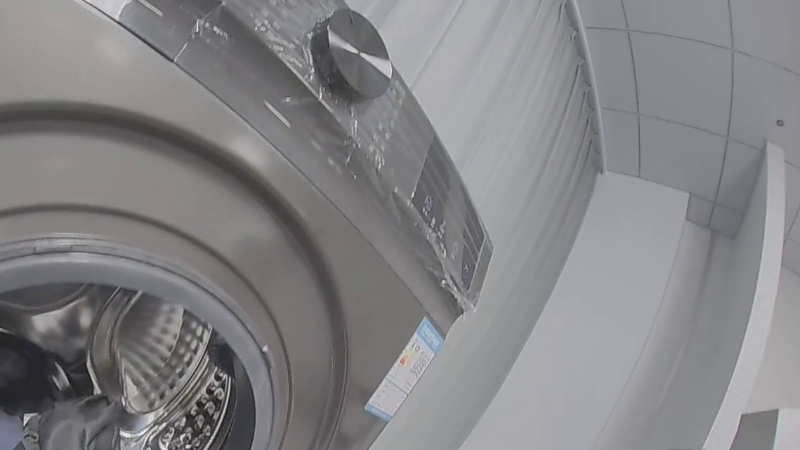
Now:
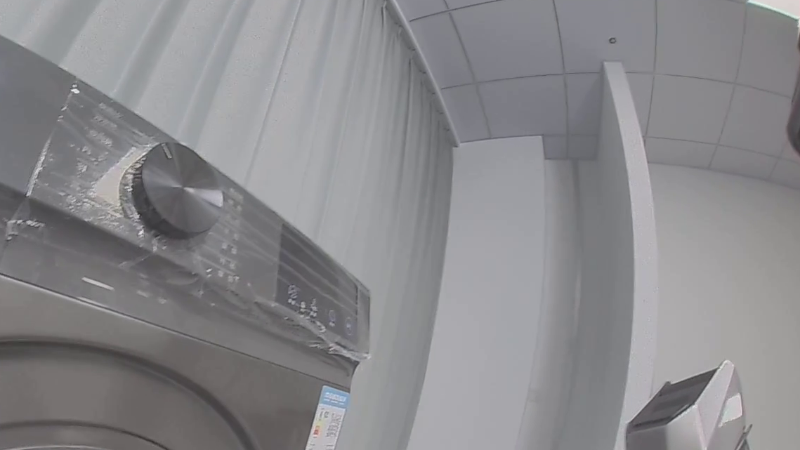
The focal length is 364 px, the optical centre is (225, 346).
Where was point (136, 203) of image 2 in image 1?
[313, 50]
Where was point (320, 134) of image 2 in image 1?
[471, 106]
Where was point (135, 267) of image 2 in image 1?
[297, 107]
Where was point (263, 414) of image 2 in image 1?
[364, 314]
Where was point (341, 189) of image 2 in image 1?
[477, 168]
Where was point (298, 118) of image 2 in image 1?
[453, 83]
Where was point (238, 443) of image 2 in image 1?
[331, 333]
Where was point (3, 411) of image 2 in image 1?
[131, 199]
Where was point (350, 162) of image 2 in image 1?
[494, 145]
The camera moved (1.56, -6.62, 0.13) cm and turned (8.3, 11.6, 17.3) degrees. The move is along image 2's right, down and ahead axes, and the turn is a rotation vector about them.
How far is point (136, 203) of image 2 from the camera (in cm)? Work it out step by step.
Same point in image 1: (313, 50)
Lens distortion: too large to triangulate
Estimated depth ≈ 19.6 cm
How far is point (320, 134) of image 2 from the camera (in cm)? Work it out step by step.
Same point in image 1: (471, 106)
Lens distortion: too large to triangulate
Estimated depth ≈ 118.7 cm
